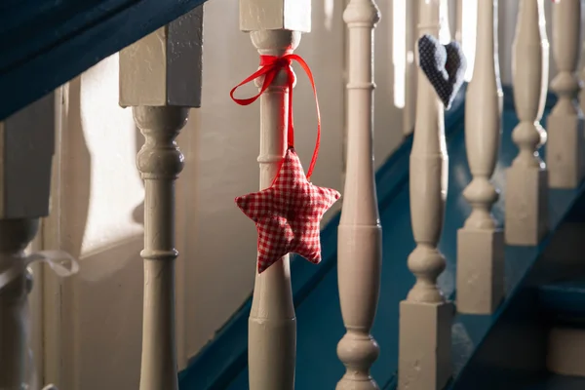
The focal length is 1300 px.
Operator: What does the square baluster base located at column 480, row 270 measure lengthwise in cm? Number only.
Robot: 10
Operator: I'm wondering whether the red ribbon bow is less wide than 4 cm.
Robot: No
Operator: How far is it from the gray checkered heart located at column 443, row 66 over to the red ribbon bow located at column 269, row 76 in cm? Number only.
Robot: 39
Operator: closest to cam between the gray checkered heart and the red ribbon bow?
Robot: red ribbon bow
